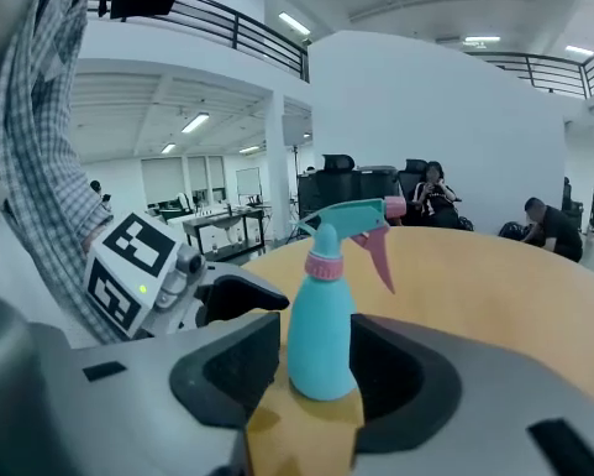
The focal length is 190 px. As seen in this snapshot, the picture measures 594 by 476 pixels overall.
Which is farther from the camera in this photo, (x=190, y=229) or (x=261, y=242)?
(x=261, y=242)

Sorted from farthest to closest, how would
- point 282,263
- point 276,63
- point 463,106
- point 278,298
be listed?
1. point 276,63
2. point 463,106
3. point 282,263
4. point 278,298

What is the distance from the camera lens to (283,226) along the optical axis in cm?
292.2

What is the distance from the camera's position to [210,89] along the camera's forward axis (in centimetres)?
232.8

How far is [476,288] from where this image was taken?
26.6 centimetres

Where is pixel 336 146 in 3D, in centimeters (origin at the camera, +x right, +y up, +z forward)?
(63.3, 149.2, 277.0)

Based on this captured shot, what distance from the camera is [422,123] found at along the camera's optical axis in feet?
5.958

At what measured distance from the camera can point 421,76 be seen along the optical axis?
1569 mm

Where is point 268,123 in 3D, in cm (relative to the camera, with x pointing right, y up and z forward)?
(-45.3, 173.0, 251.0)

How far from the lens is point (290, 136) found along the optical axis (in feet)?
7.117

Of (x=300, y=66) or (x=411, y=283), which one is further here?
(x=300, y=66)

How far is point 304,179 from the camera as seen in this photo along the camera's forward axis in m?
2.480

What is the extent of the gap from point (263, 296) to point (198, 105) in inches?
157.71

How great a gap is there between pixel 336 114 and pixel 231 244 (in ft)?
8.670

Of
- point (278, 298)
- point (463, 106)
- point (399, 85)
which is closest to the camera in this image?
point (278, 298)

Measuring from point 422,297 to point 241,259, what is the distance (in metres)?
2.368

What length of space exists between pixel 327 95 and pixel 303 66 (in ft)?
3.403

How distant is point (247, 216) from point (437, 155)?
2.693 m

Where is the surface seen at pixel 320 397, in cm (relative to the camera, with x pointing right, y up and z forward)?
(2.0, -15.9, 15.3)

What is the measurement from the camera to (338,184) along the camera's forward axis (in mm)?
1575

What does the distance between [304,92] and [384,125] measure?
1577 millimetres

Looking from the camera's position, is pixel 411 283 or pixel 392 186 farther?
pixel 392 186

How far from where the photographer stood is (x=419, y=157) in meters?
2.004
